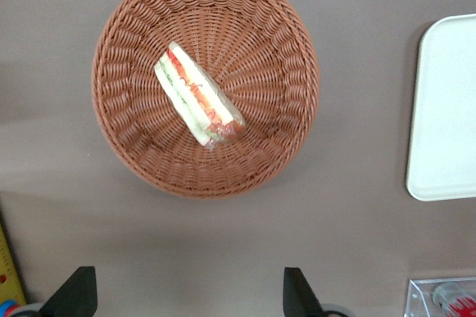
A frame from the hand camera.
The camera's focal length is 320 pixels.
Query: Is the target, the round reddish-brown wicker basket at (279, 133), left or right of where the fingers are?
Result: Right.
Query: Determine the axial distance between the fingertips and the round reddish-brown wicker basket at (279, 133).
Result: 0.299 metres.
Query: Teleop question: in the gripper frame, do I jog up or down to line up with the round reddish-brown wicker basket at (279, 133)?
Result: Up.
